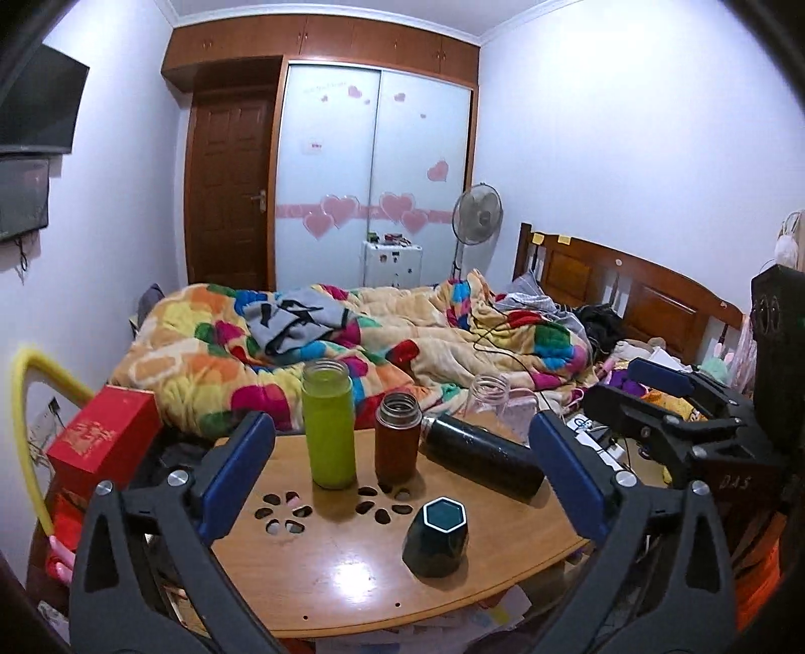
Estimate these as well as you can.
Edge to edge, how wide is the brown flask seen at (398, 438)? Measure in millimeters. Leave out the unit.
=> 55
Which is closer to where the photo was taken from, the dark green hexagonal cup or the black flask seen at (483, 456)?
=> dark green hexagonal cup
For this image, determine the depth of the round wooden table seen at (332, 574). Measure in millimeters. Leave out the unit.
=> 251
